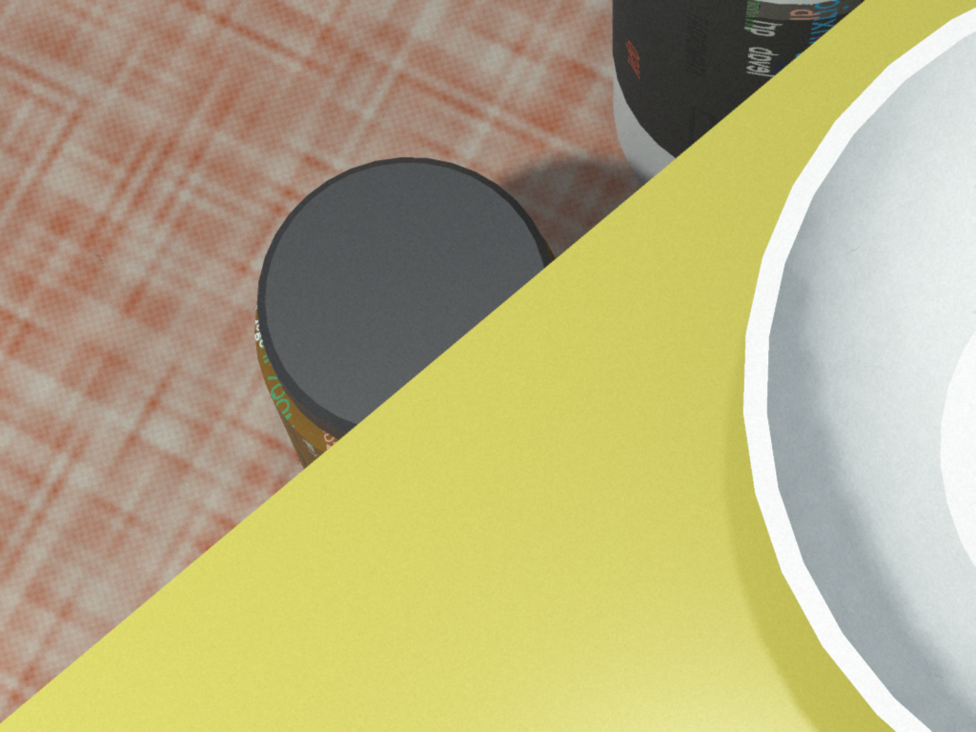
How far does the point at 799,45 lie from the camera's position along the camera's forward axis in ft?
1.94

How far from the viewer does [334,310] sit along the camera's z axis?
1.914ft

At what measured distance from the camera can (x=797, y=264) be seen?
1.220ft

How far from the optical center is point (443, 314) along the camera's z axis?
58.2 centimetres

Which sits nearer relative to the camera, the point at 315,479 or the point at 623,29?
the point at 315,479

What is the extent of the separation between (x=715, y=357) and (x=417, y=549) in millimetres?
51

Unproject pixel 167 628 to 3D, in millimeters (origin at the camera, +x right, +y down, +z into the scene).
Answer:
(-45, 37, 396)

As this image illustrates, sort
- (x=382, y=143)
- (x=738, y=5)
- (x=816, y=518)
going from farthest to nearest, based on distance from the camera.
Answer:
(x=382, y=143) > (x=738, y=5) > (x=816, y=518)

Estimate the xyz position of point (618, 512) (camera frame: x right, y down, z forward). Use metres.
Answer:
(0.019, 0.021, 0.397)

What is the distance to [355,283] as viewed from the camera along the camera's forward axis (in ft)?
1.92

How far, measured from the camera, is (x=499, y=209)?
588mm

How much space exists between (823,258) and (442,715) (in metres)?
0.08

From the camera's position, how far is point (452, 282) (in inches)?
22.99

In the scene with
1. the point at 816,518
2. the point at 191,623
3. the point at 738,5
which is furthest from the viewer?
the point at 738,5

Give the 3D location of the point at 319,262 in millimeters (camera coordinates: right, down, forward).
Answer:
(-35, -22, 586)

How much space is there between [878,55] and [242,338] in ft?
1.07

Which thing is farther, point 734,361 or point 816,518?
point 734,361

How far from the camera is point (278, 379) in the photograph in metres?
0.59

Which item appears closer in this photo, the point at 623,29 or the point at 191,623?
the point at 191,623

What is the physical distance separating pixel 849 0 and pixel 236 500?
218 millimetres

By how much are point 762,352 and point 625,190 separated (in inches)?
14.10

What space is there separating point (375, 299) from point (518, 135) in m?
0.15

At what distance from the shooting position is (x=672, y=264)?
0.41m
